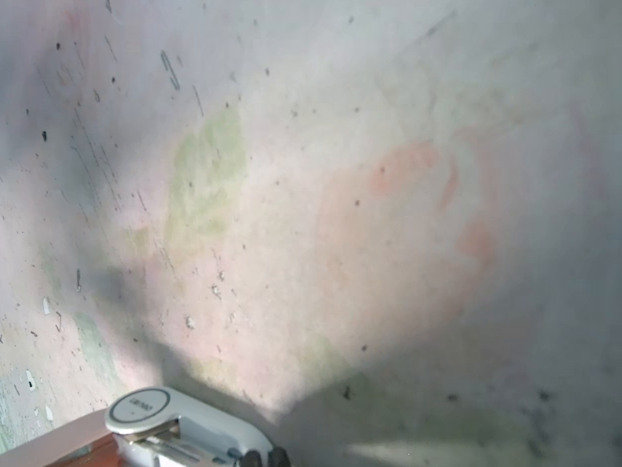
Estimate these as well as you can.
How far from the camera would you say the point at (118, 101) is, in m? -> 0.118 m
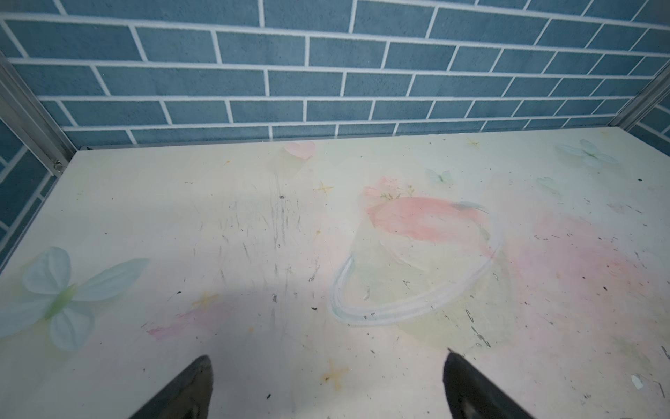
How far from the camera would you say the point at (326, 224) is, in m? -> 0.293 m
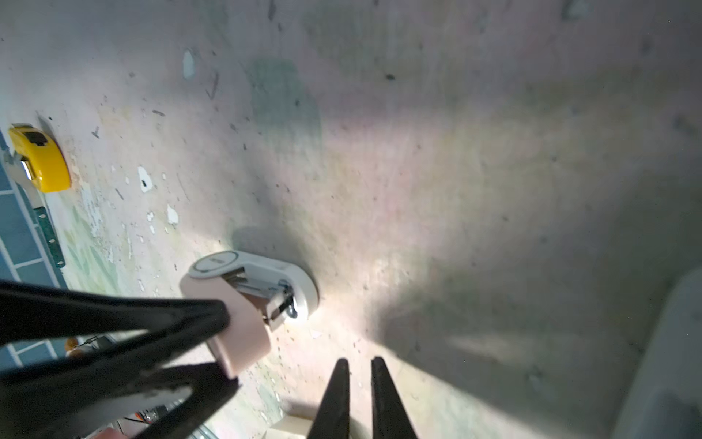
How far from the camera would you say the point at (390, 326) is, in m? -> 0.100 m
